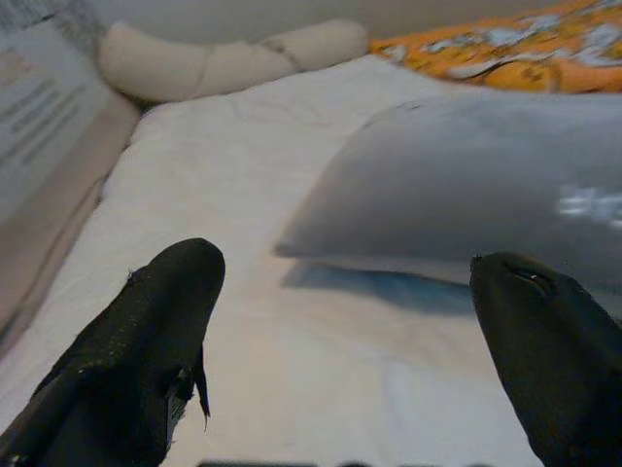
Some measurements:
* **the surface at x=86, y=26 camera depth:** 1000 millimeters
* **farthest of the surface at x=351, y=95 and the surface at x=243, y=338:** the surface at x=351, y=95
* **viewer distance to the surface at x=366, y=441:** 271 millimeters
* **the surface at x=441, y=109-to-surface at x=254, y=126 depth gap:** 480 millimeters
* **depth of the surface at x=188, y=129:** 876 millimeters
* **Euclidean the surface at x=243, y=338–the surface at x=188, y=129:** 646 millimeters
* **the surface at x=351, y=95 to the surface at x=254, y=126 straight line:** 236 millimeters
